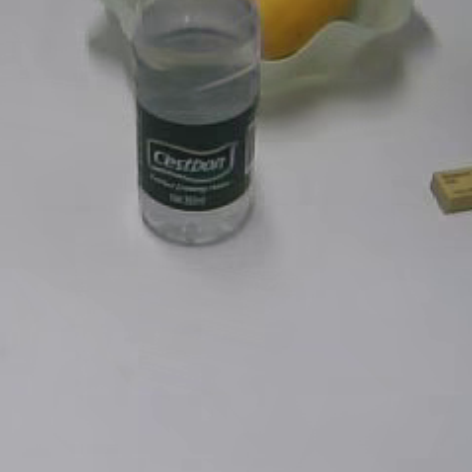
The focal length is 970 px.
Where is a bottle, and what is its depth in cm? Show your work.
Position in the image: (198, 36)
Edge pixels: (135, 67), (259, 67)
Size in the image = 259 - 135 = 124 px
Actual size ≈ 5.4 cm
Depth = focal length * actual size / size in the image = 970 * 5.4 / 124 = 42.2 cm
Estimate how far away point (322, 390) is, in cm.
42.1
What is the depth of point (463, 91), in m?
0.58
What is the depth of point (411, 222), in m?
0.50
